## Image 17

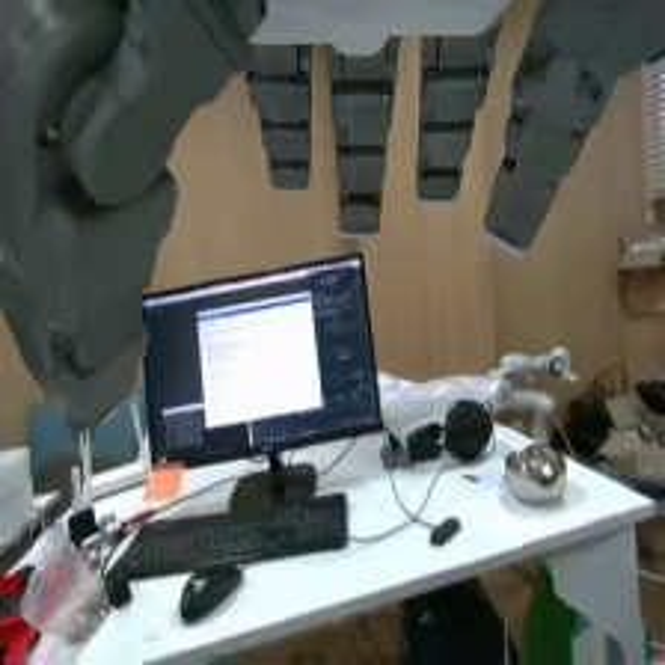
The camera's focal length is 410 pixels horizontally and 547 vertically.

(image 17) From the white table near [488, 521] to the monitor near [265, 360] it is 54 centimeters.
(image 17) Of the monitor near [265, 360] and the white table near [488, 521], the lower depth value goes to the white table.
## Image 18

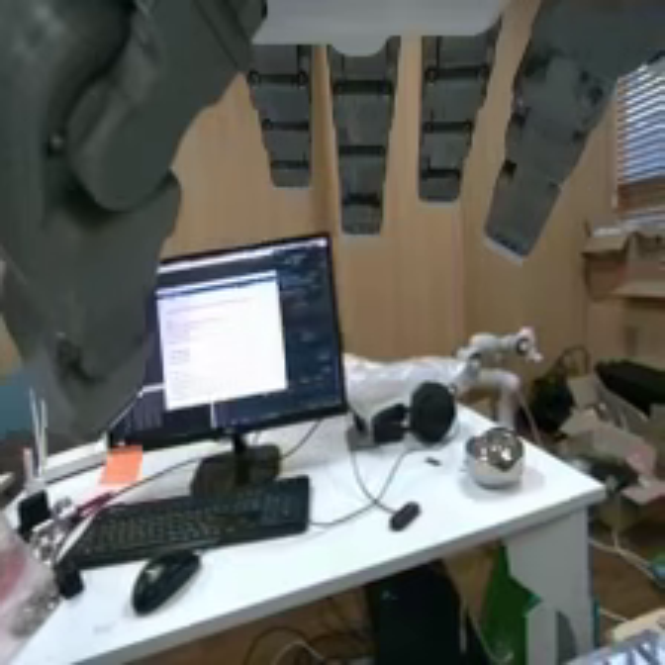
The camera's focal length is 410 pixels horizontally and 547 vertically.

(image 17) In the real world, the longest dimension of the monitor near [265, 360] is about 54 centimeters.
